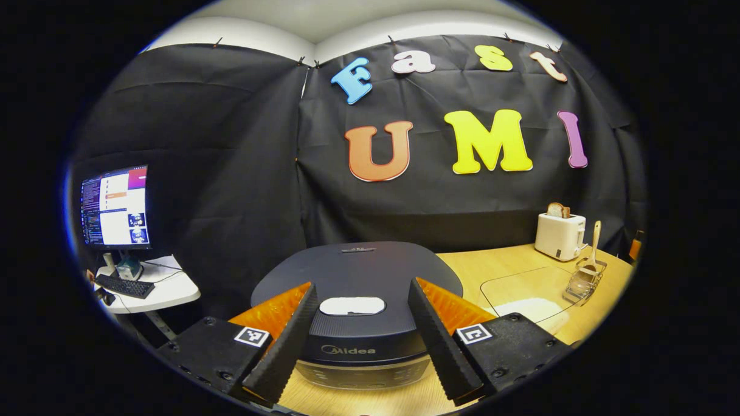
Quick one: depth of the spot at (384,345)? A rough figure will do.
0.10 m.
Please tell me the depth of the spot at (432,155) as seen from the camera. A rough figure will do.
0.70 m.
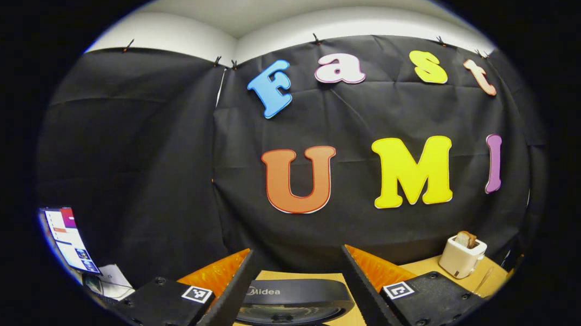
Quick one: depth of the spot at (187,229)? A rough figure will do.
0.63 m.
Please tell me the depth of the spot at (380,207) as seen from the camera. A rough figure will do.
0.55 m.
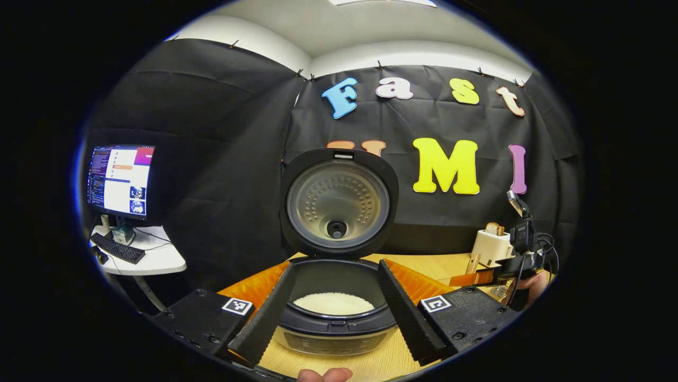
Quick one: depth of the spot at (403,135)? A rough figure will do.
0.75 m.
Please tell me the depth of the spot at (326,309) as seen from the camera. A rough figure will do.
0.23 m.
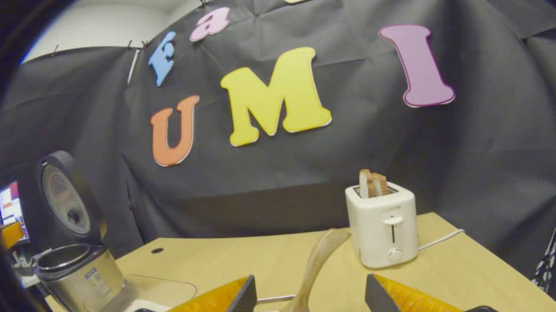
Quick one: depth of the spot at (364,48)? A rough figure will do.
0.58 m.
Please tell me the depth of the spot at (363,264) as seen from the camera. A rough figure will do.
0.37 m.
